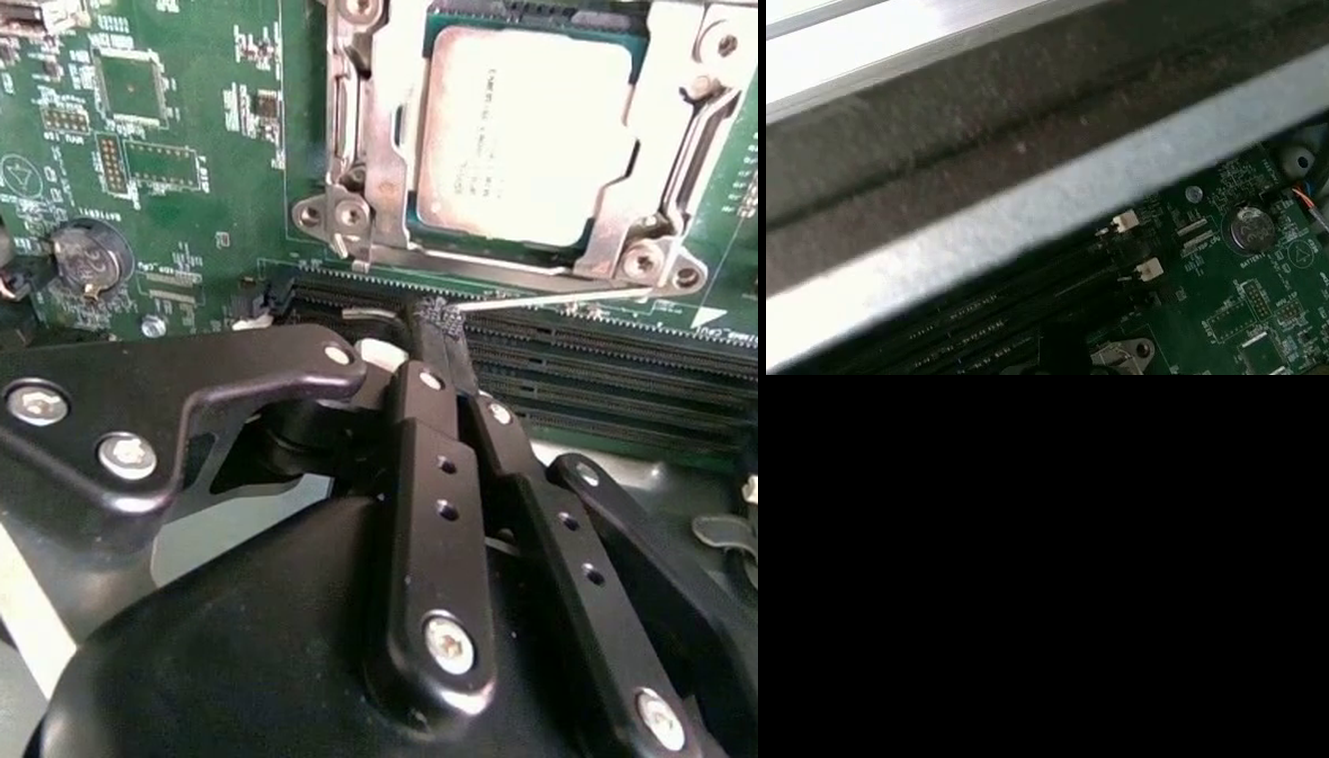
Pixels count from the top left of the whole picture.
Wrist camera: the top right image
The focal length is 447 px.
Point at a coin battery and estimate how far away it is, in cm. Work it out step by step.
Position in the image: (1251, 225)
Edges: (1252, 205), (1252, 255)
Span in the image = 255 - 205 = 50 px
Actual span: about 2.1 cm
Distance from the camera = focal length * actual span / span in the image = 447 * 2.1 / 50 = 18.8 cm
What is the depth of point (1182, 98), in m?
0.042
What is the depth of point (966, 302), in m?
0.175
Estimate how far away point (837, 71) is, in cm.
21.4
